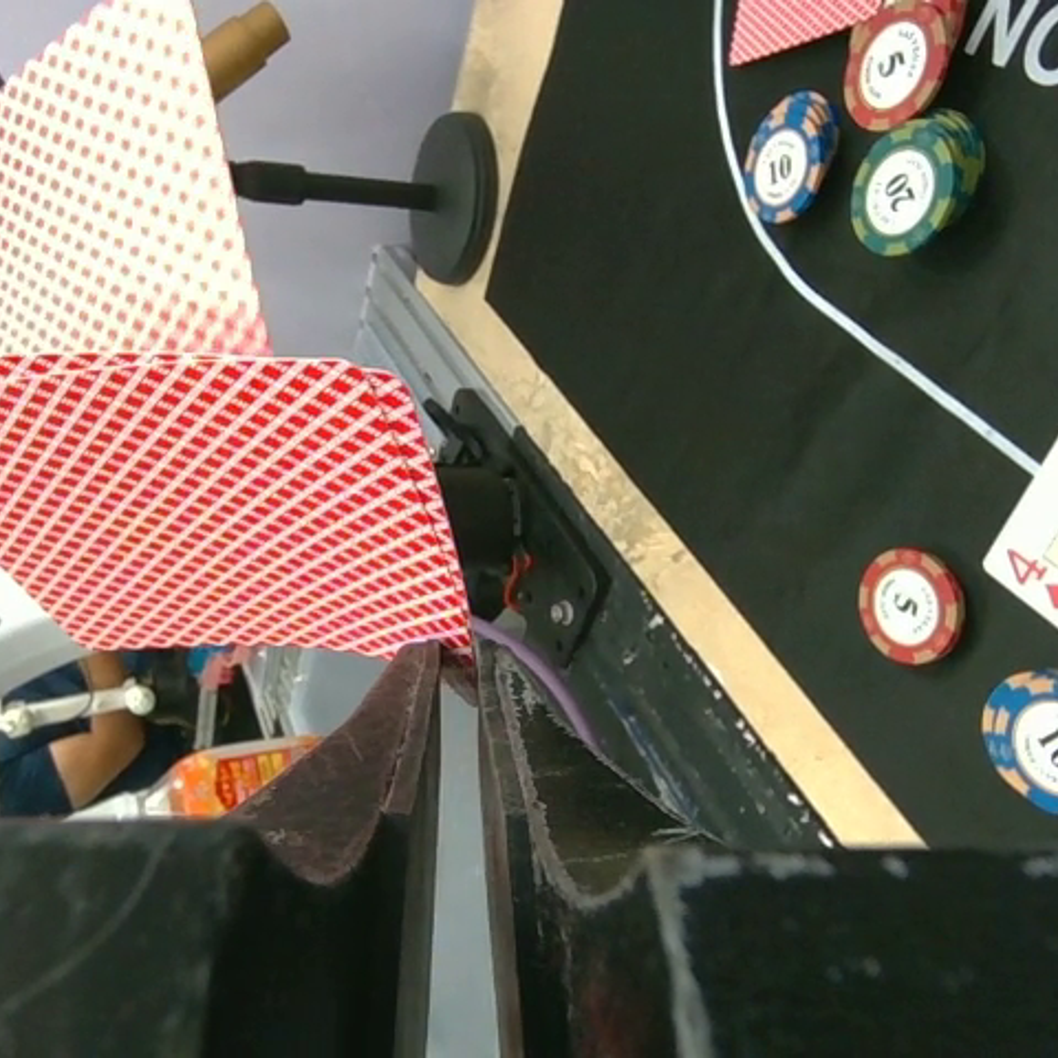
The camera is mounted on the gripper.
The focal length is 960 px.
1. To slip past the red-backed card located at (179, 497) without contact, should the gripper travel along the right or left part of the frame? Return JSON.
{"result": "right"}
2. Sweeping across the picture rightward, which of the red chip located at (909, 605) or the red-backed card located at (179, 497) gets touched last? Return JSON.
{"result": "the red chip"}
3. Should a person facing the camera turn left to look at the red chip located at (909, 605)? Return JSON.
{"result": "yes"}
